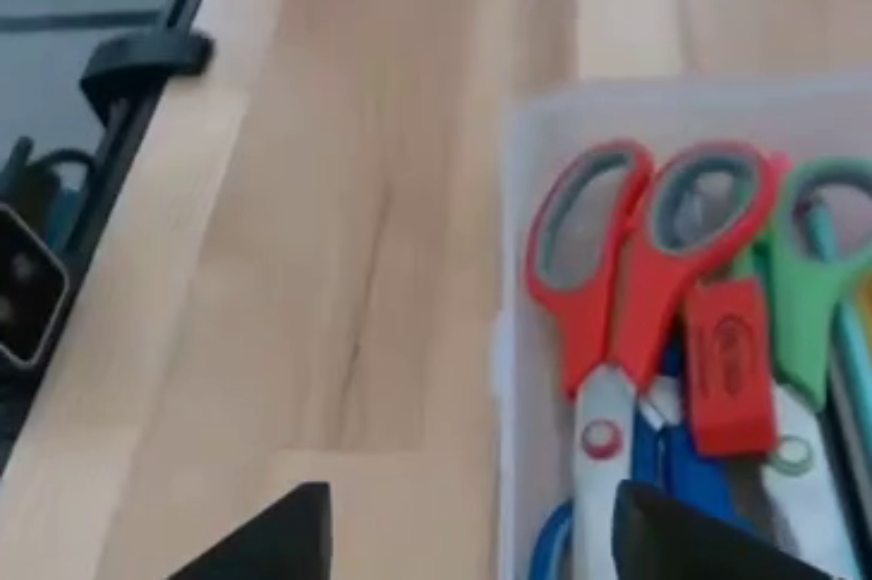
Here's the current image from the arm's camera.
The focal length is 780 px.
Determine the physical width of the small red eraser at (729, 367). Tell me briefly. The small red eraser at (729, 367): about 2.1 cm.
